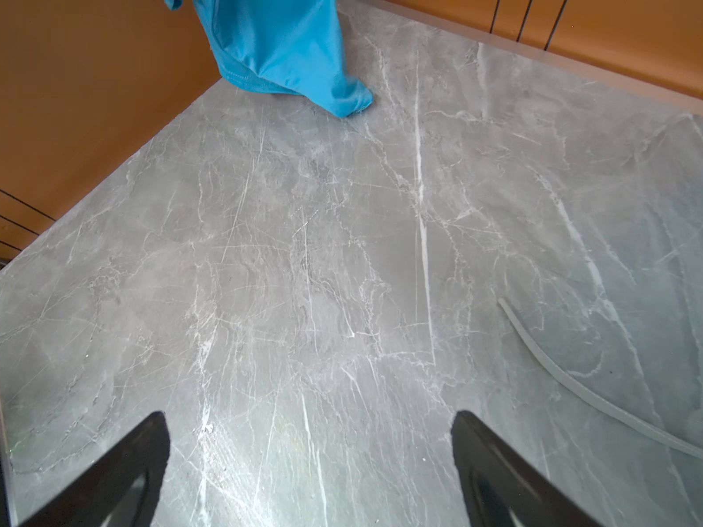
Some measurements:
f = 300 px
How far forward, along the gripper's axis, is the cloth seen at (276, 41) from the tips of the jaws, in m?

0.39 meters.

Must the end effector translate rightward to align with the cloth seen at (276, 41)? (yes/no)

No.

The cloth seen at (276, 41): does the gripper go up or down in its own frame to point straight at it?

Up.

